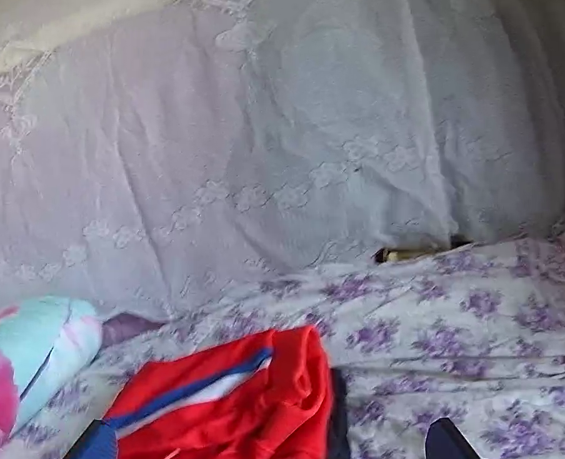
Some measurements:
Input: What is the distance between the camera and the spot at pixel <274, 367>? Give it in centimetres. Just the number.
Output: 29.8
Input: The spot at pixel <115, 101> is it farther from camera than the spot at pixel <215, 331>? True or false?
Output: true
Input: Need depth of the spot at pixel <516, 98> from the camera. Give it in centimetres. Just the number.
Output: 51.7
